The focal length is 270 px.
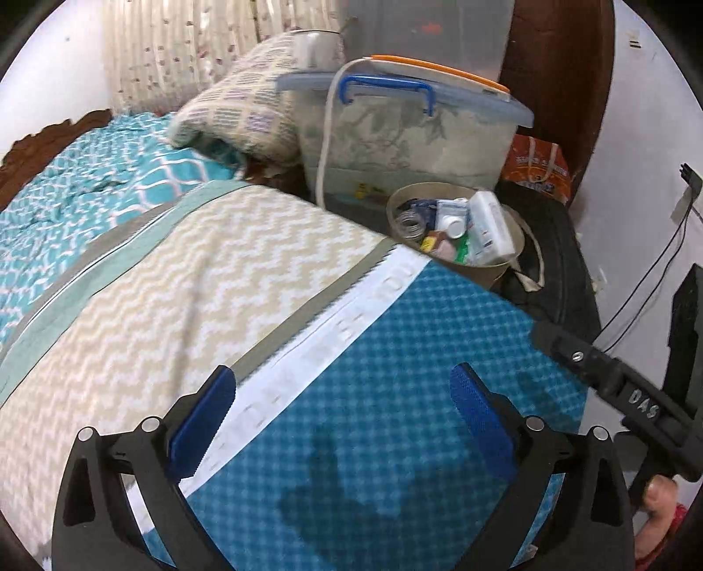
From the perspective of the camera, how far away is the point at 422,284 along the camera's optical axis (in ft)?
0.87

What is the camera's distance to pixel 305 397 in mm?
197

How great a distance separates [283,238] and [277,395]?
202mm

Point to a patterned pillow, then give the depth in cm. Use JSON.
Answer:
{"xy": [237, 114], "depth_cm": 44.8}

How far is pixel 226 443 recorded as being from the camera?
16.9 cm

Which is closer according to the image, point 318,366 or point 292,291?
point 318,366

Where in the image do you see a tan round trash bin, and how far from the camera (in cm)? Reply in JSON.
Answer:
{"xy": [483, 272], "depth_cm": 31.0}

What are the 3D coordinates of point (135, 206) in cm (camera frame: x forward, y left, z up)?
(42.9, 45.2, 19.1)

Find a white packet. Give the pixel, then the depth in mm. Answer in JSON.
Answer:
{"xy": [490, 229], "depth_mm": 307}

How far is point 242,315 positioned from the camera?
0.25m

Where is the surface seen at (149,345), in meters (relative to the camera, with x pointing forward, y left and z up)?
(0.227, 0.206, -0.054)

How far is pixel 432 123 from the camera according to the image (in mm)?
360

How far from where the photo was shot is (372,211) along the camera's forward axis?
1.839 feet

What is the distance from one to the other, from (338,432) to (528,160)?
46.60 inches

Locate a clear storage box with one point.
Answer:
(409, 141)

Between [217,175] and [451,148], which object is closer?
[451,148]

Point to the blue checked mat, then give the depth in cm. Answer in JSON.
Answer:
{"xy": [396, 374], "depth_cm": 20.8}

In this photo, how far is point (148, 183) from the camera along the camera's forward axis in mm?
479

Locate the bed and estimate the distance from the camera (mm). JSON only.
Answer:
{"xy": [154, 281], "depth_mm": 292}

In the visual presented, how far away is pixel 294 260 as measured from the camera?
302 mm

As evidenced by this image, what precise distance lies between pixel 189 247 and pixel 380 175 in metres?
0.36

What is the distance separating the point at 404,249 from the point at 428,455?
21.2 centimetres

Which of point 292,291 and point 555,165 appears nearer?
point 292,291
